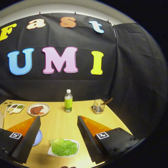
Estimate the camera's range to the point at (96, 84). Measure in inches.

about 35.2 inches

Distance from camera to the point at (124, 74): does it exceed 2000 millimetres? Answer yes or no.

no

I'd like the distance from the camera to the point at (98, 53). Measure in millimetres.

about 824 millimetres

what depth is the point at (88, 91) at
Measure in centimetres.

about 87.8 centimetres

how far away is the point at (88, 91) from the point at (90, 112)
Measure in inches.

about 13.0 inches

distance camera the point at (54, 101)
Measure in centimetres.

about 77.1 centimetres

